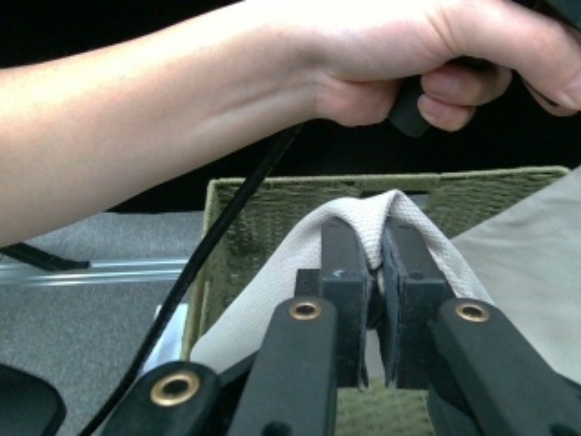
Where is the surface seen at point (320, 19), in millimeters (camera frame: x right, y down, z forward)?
(12, -75, 148)

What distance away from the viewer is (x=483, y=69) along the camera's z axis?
15.4 cm

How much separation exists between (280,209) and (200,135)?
23.3cm

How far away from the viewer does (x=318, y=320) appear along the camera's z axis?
67 mm

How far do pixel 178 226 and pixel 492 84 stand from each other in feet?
4.465

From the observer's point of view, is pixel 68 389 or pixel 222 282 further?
pixel 68 389

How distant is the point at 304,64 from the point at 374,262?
10.8 centimetres

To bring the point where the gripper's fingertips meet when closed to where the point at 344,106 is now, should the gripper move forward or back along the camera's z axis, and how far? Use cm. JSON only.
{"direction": "forward", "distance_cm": 6.6}

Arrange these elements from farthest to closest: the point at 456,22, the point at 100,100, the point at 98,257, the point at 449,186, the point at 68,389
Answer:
the point at 98,257, the point at 68,389, the point at 449,186, the point at 100,100, the point at 456,22

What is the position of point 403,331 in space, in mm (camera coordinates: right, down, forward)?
(22, 22, 76)

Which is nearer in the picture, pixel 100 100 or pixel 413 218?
pixel 413 218

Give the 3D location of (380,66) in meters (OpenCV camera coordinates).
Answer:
(0.035, -0.059, 0.151)

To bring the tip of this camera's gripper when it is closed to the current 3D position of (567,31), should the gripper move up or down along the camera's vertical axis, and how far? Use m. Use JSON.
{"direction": "up", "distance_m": 0.065}

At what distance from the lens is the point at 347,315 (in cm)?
7.8

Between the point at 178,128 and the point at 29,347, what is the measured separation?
1.198 meters

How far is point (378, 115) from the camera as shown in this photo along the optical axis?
0.184 metres

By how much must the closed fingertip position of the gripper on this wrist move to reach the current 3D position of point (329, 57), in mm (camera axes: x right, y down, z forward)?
(-3, -71, 45)

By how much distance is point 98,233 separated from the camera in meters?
1.414

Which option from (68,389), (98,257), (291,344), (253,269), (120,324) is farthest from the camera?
(98,257)

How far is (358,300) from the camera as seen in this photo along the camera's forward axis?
3.06 inches

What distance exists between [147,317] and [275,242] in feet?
2.835

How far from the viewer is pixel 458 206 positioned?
43.4 cm

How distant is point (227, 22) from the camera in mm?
170

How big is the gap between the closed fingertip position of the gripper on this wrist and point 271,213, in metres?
0.318

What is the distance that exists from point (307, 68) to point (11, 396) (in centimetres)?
33.7

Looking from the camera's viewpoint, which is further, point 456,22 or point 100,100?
point 100,100

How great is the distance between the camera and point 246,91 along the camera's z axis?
0.598 ft
